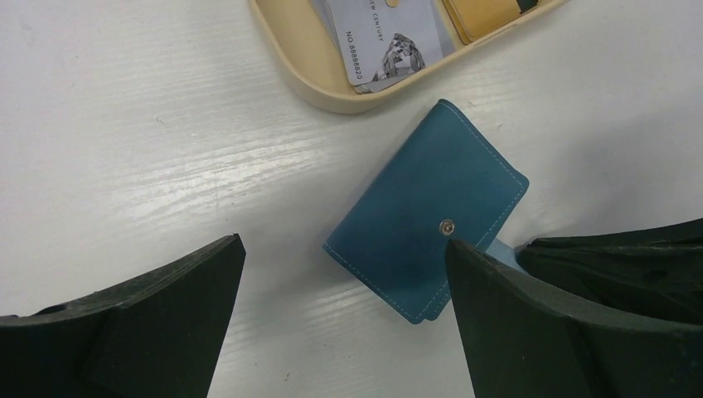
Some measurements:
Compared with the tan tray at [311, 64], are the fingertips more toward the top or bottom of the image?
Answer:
The fingertips are closer to the bottom edge than the tan tray at [311, 64].
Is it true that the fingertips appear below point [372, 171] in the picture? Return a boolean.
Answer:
True.
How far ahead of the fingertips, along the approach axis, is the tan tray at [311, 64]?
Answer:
Around 10.4cm to go.
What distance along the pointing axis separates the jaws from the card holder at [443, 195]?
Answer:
That'd be 4.7cm.
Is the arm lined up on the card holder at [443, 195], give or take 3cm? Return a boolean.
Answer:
False
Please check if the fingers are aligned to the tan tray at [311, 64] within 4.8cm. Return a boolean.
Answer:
True
